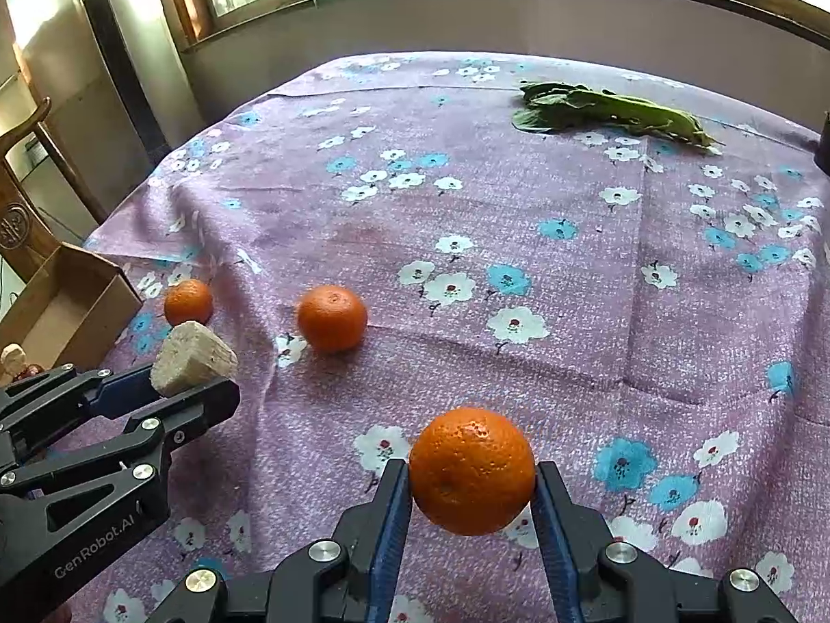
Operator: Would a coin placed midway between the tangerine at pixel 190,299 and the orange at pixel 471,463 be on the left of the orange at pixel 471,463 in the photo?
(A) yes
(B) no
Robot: A
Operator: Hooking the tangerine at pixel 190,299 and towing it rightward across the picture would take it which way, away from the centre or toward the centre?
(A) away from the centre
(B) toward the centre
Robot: B
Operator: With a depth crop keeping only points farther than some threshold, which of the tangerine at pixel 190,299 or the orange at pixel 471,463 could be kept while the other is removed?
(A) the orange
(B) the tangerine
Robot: B
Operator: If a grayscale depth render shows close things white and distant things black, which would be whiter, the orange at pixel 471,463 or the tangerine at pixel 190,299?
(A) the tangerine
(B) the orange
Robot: B
